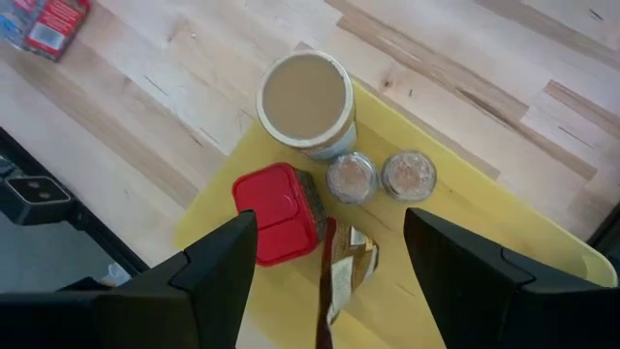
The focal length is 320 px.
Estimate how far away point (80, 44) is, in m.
0.356
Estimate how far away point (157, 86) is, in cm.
33.4
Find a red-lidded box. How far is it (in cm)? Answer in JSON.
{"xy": [274, 213], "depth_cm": 21.4}
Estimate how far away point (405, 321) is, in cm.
27.2
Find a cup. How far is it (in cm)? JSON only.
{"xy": [304, 102], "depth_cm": 18.6}
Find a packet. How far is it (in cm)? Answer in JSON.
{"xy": [351, 261], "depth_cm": 23.4}
